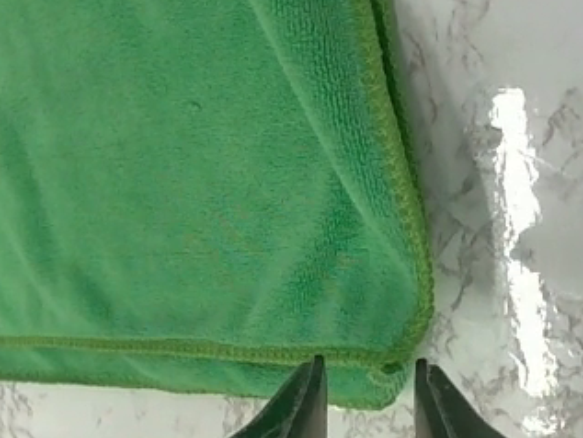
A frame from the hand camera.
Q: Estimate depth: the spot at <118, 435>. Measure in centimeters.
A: 30.5 cm.
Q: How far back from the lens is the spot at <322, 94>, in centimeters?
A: 18.1 cm.
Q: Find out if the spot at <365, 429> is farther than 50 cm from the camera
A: No.
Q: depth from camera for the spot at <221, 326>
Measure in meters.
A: 0.233 m.
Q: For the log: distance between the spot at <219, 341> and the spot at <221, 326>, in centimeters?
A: 0.5 cm.
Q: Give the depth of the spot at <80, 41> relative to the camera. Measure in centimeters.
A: 25.1 cm.
